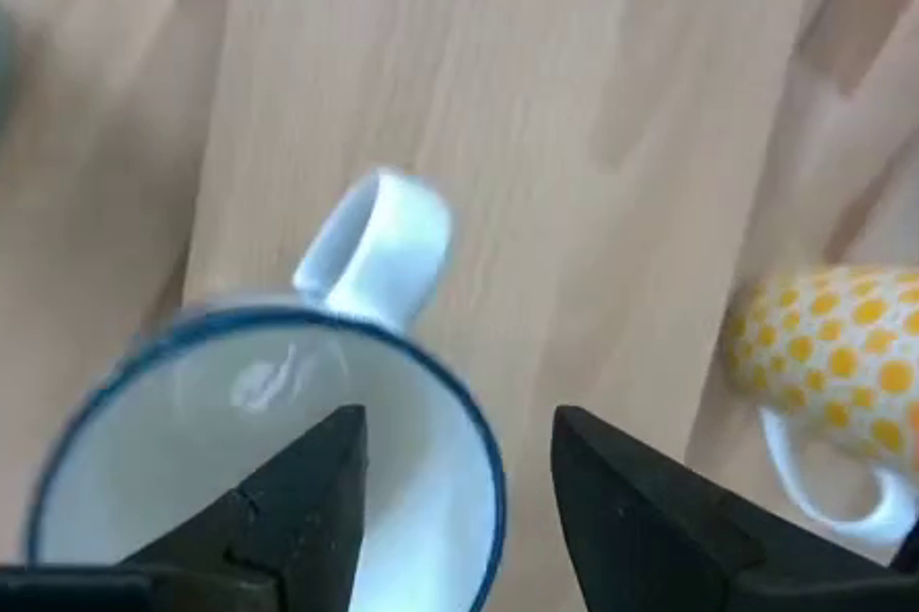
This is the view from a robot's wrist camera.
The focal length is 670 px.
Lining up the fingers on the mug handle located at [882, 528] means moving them 15.8 centimetres to the right and 9.3 centimetres down.
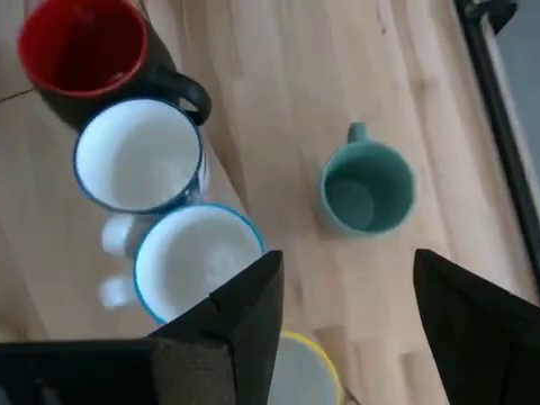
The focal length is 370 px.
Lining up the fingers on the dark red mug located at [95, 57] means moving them 19.1 centimetres to the left and 6.3 centimetres up.
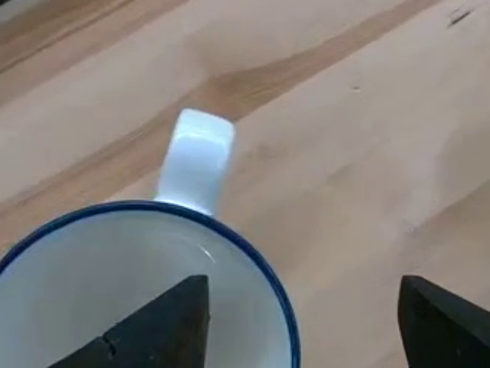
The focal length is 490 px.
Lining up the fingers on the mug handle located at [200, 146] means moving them 2.8 centimetres to the left and 2.7 centimetres up.
